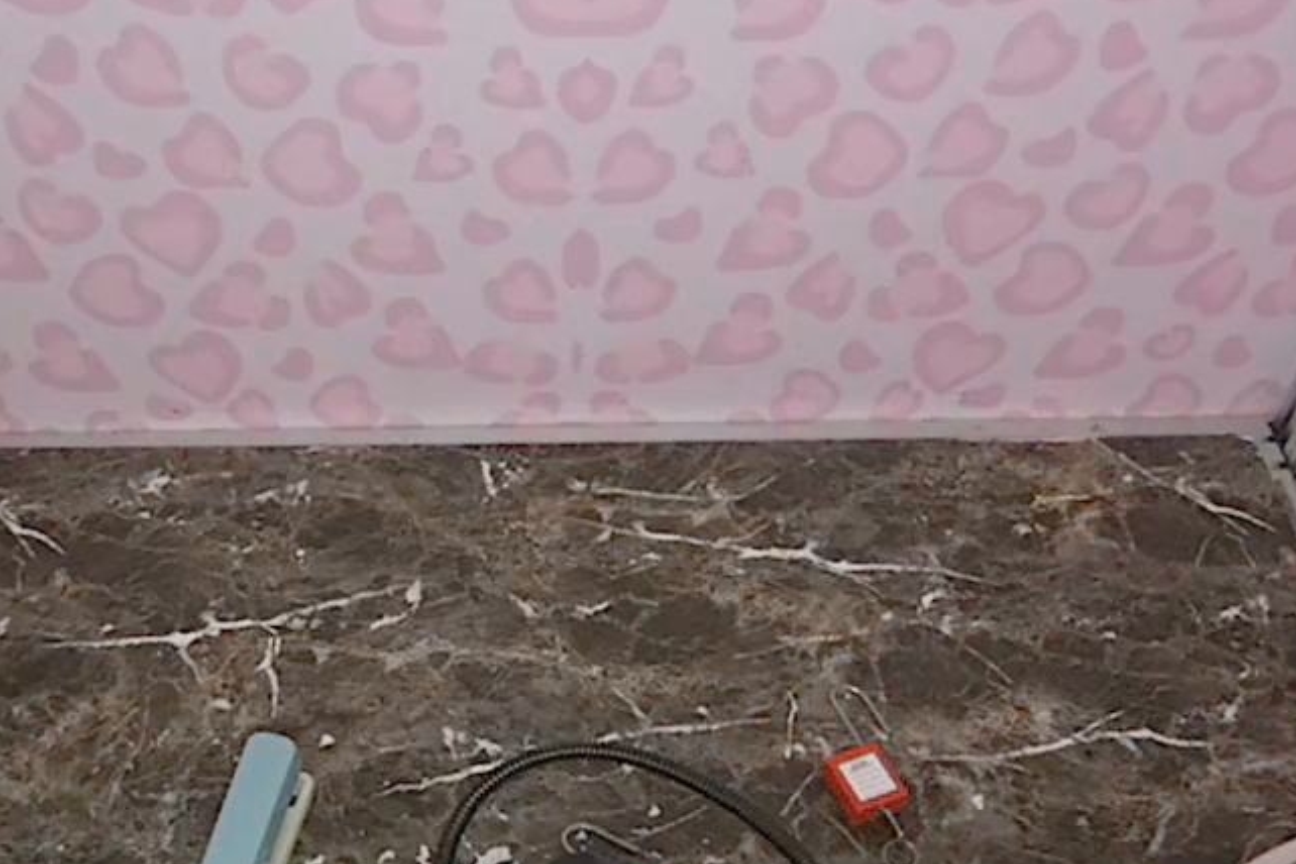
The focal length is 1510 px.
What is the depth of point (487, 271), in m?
1.144
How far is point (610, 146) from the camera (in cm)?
106.7
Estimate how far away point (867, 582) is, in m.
1.139
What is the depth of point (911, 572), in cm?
114.3
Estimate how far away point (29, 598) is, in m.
1.132
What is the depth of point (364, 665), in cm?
108.9
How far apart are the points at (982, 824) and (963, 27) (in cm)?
52.9
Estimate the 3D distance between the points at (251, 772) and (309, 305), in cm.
39.2
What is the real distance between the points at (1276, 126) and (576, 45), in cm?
49.8
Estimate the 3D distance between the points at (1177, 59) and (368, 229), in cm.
56.9
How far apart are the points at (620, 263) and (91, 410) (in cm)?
45.5
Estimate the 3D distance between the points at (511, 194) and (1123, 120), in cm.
43.1
